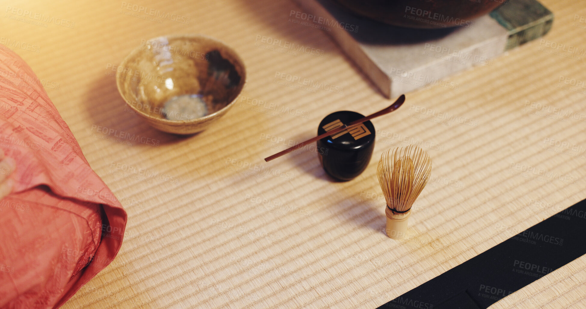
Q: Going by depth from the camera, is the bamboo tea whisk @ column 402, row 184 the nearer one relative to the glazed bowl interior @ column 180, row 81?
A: Yes
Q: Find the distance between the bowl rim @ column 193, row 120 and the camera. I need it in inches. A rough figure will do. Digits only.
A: 25
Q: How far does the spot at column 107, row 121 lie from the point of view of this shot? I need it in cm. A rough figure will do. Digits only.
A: 72
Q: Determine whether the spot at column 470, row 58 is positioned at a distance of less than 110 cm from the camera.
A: Yes
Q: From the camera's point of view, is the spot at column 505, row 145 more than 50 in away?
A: No
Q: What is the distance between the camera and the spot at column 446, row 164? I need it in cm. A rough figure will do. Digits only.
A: 67
